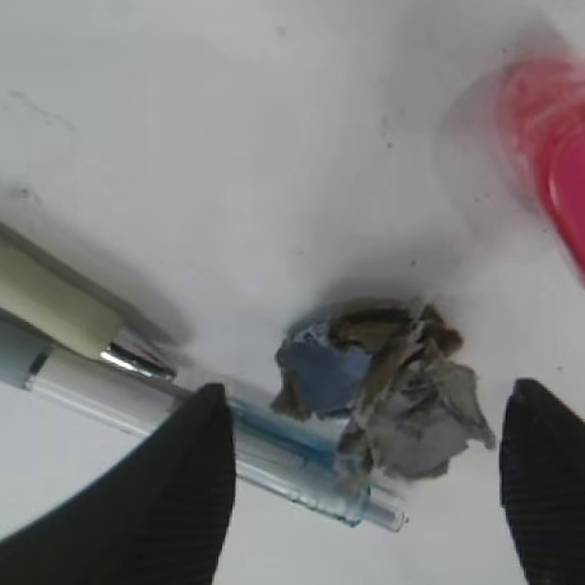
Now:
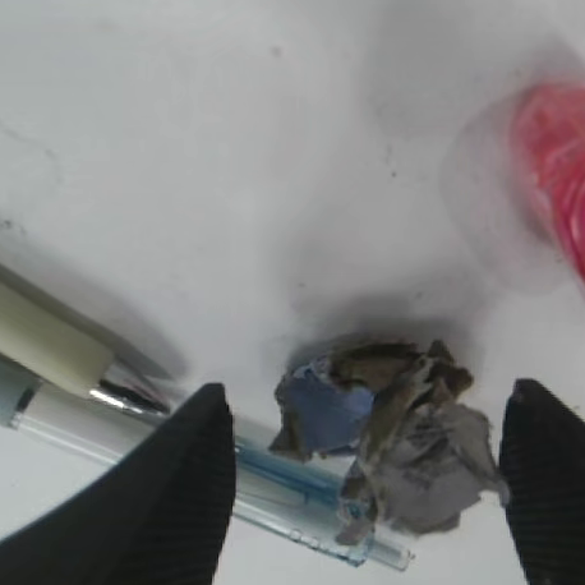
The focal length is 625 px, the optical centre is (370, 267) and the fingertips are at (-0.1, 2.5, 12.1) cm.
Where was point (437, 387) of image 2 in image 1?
[428, 346]
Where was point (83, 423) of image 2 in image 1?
[94, 385]
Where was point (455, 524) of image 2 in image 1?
[444, 470]
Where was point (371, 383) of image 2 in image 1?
[366, 344]
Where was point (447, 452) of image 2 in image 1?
[437, 404]
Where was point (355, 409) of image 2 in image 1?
[352, 373]
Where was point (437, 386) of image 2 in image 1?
[428, 345]
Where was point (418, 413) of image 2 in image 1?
[410, 369]
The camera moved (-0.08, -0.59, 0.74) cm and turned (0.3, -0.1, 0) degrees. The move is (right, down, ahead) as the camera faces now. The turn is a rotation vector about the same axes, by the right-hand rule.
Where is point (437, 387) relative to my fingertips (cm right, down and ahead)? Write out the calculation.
In image 1: (428, 346)
Lens distortion: small
With the camera's turn undone = (428, 346) rotated by (-0.3, 0.1, 0) degrees = (429, 349)
Shift in y = 349 - 387 = -38 px
Pixels from centre = 349 - 267 = 82 px
Depth = (focal length × move down - pixels from centre × move ahead) / shift = (625 × (-0.59) - 82 × 0.74) / (-38) = (-368.75 - 60.68) / (-38) = -429.43 / (-38) = 11.3 cm
Right of the camera = (x - centre x) × depth / focal length = (437 - 370) × 11.3 / 625 = 1.2 cm
Down from the camera = (y - centre y) × depth / focal length = (387 - 267) × 11.3 / 625 = 2.2 cm
Offset = (right, down, depth) - fingertips = (1.2, 2.2, 11.3) - (-0.1, 2.5, 12.1) = (1.3, -0.3, -0.8) cm
Between the fingers? yes
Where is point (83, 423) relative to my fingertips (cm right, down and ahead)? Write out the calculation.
In image 1: (94, 385)
Lens distortion: small
With the camera's turn undone = (94, 385) rotated by (-0.3, 0.1, 0) degrees = (95, 388)
Shift in y = 388 - 423 = -35 px
Pixels from centre = 388 - 267 = 121 px
Depth = (focal length × move down - pixels from centre × move ahead) / shift = (625 × (-0.59) - 121 × 0.74) / (-35) = (-368.75 - 89.54) / (-35) = -458.29 / (-35) = 13.1 cm
Right of the camera = (x - centre x) × depth / focal length = (83 - 370) × 13.1 / 625 = -6.0 cm
Down from the camera = (y - centre y) × depth / focal length = (423 - 267) × 13.1 / 625 = 3.3 cm
Offset = (right, down, depth) - fingertips = (-6.0, 3.3, 13.1) - (-0.1, 2.5, 12.1) = (-5.9, 0.8, 1.0) cm
Between the fingers? no
